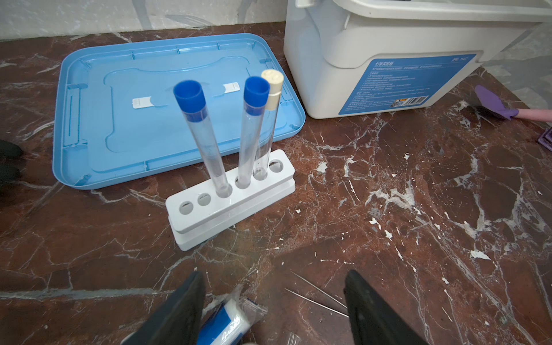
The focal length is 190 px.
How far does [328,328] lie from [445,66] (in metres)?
0.37

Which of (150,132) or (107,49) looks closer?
(150,132)

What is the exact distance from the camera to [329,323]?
0.21 m

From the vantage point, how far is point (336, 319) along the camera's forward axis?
0.697 feet

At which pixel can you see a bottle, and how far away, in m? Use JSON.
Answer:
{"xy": [227, 320], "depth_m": 0.174}

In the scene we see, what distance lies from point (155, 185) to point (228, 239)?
0.12 meters

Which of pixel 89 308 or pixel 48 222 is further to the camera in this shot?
pixel 48 222

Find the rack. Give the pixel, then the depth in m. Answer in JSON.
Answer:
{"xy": [209, 215], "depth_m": 0.196}

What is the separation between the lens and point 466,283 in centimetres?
25.0

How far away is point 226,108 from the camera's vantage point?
0.32m

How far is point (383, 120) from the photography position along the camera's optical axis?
0.36 m

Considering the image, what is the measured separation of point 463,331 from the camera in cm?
22.4

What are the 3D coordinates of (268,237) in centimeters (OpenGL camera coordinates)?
(-0.8, -7.7, -24.1)

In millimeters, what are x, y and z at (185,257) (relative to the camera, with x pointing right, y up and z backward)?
(-101, -91, -219)

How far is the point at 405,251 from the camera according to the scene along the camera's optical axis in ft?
0.84

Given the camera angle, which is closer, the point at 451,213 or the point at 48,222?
the point at 48,222

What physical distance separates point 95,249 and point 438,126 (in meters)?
0.57

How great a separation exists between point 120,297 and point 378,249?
29.9 centimetres

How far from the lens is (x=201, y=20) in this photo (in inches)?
17.33
